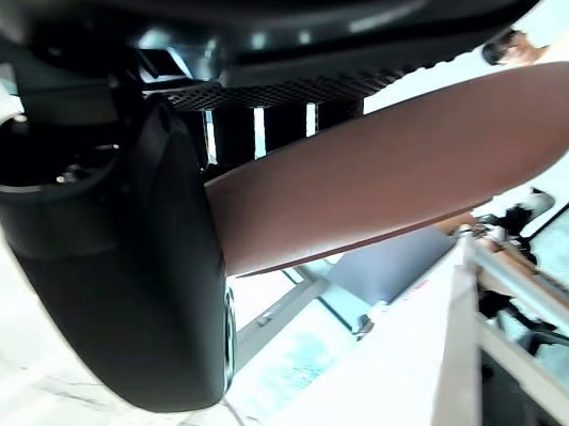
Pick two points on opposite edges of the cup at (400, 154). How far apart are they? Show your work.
True span ≈ 3.4 cm
Edge pixels: (384, 109), (426, 225)
Span in the image = sqrt((426 - 384)^2 + (225 - 109)^2) = 123 px
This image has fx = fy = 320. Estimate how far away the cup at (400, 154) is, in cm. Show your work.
Depth = focal length * true span / span in the image = 320 * 3.4 / 123 = 8.8 cm
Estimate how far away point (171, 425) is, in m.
0.68
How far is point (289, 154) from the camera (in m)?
0.08
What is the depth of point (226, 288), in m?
0.08
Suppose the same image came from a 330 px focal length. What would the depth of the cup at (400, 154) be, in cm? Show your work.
Depth = focal length * true span / span in the image = 330 * 3.4 / 123 = 9.1 cm
